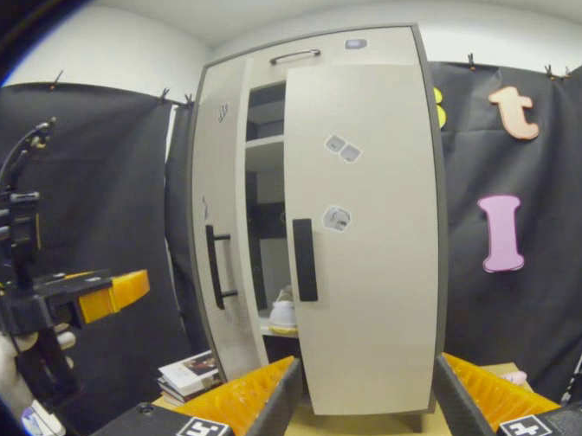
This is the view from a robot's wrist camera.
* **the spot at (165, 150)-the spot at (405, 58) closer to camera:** The spot at (405, 58).
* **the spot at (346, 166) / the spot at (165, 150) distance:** 127 centimetres.
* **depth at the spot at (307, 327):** 45 centimetres.
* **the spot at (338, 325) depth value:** 44 centimetres.
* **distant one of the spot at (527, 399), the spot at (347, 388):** The spot at (347, 388).
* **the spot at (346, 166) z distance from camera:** 44 centimetres.
